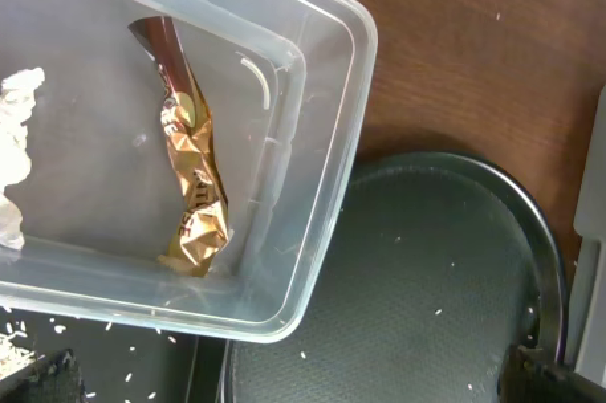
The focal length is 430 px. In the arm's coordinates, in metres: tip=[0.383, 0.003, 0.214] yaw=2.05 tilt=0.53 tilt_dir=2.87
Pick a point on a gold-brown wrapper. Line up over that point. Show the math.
Gold-brown wrapper: at (200, 239)
Where the gripper would land: (179, 247)
Gap right in the image ≈ 0.013 m
Gap up in the image ≈ 0.006 m
Image right, in the arm's axes = (cos(yaw), sin(yaw)) = (cos(2.05), sin(2.05)) = (-0.461, 0.887)
Image up, in the arm's axes = (-sin(yaw), cos(yaw)) = (-0.887, -0.461)
Move = gap right × image right + gap up × image up = 0.013 × (-0.461, 0.887) + 0.006 × (-0.887, -0.461) = (-0.011, 0.009) m
Goal = tip + move = (0.383, 0.003) + (-0.011, 0.009) = (0.372, 0.012) m
Distance to move = √((-0.011)² + 0.009²) = 0.014 m
Lined up before moving (within 0.02 m)? 0.014 < 0.02, so yes
